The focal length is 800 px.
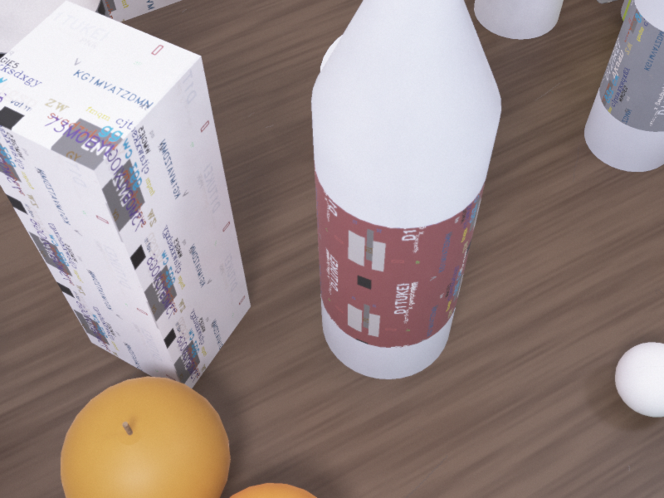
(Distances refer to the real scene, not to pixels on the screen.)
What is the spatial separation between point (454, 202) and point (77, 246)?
166 millimetres

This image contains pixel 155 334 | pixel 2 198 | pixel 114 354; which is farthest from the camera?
pixel 2 198

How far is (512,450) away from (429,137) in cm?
21.3

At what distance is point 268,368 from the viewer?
46.1cm

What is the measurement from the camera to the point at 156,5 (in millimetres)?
1007

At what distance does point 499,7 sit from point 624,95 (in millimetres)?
142

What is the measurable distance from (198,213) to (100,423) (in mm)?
106

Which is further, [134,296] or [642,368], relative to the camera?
[642,368]

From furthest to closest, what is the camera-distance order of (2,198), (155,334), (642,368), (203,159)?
(2,198) > (642,368) > (155,334) > (203,159)

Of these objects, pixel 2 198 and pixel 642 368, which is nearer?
pixel 642 368

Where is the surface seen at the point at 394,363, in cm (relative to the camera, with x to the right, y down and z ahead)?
(3.4, 6.2, 43.9)

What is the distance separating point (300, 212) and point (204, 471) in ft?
0.659

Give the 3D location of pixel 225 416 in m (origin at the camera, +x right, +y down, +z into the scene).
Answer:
(-0.059, 0.093, 0.446)

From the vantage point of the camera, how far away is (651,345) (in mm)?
428

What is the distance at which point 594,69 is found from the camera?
591mm

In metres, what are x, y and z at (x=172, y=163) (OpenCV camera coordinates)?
(-0.066, -0.035, 0.331)

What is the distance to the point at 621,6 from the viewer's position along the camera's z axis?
2.061 ft

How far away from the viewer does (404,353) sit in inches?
16.94

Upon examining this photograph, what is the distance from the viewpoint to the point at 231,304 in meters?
0.454

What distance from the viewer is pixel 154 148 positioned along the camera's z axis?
314 mm

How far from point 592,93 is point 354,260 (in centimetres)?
30.1

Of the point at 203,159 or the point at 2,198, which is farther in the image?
the point at 2,198

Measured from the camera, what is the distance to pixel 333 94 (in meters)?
0.304
